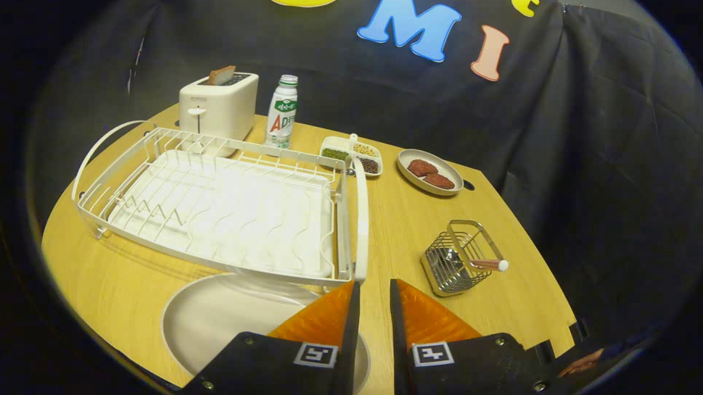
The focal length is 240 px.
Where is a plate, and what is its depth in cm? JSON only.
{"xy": [410, 154], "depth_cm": 70.9}
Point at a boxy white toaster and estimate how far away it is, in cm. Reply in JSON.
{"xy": [216, 106], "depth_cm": 31.1}
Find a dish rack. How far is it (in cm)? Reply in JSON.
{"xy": [245, 212], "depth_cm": 32.7}
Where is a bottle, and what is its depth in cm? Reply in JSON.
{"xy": [281, 114], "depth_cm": 40.3}
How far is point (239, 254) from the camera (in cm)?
26.7
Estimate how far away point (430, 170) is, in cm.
66.9
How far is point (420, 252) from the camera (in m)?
0.408
